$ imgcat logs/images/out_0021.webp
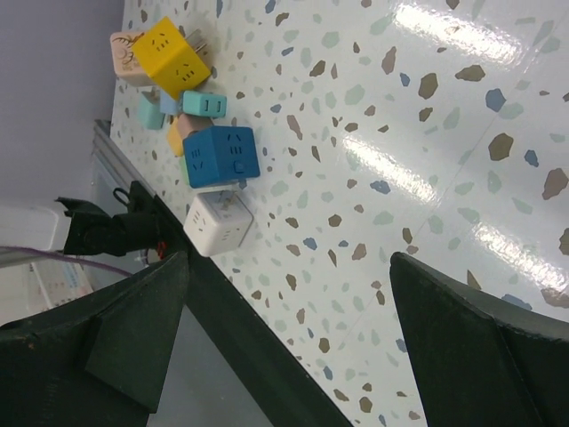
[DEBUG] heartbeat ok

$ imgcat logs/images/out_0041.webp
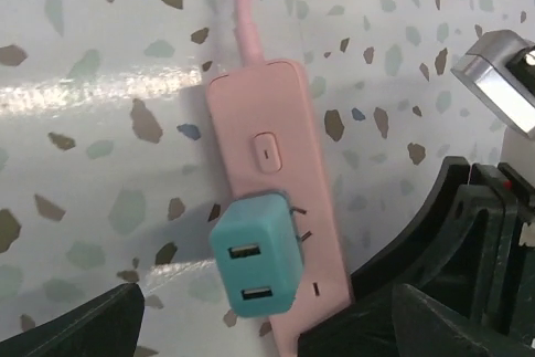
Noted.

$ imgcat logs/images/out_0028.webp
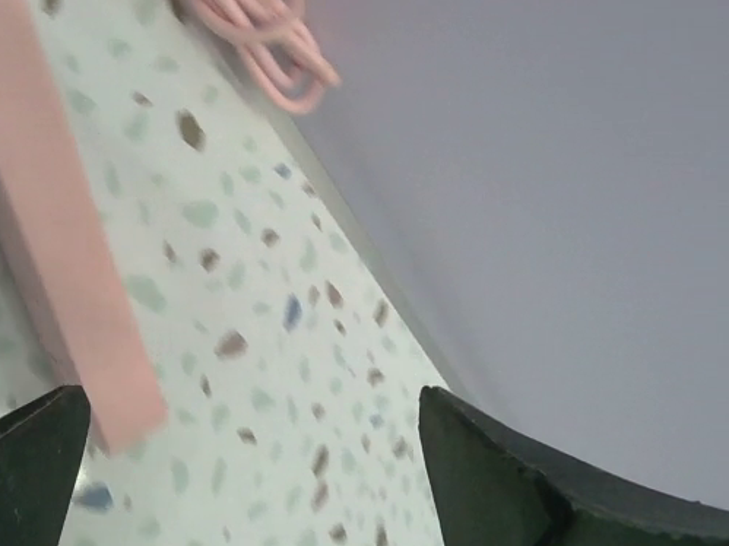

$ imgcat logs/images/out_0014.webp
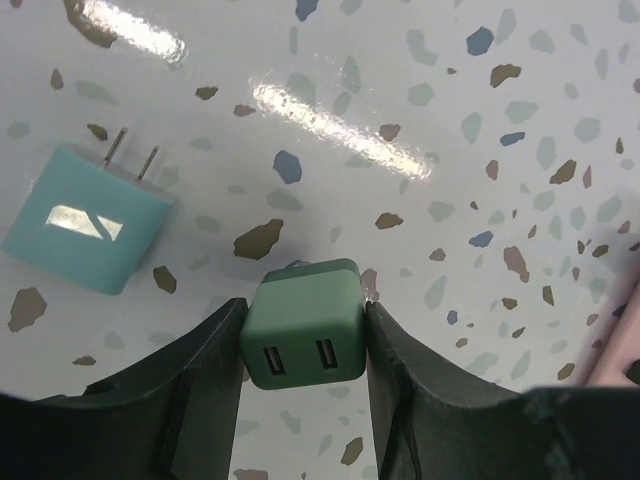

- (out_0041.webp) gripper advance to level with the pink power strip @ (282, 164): 0.07 m
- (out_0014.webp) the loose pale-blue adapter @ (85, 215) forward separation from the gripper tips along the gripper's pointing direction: 0.02 m
